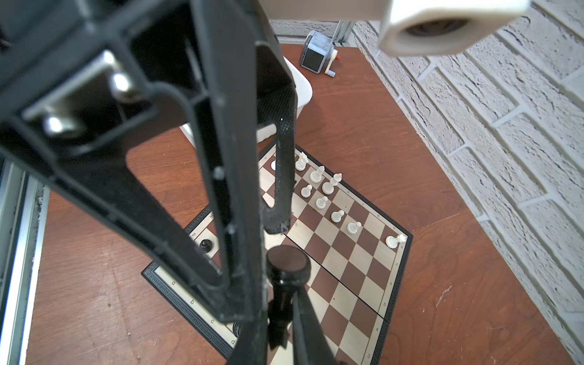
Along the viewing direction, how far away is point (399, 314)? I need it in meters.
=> 0.304 metres
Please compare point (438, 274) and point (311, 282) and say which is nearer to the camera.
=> point (311, 282)
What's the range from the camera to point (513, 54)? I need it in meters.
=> 0.355 metres
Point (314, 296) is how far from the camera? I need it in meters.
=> 0.272 metres
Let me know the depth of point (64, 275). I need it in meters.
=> 0.237 metres
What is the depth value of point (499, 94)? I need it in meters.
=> 0.378 metres
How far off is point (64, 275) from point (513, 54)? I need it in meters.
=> 0.730 metres
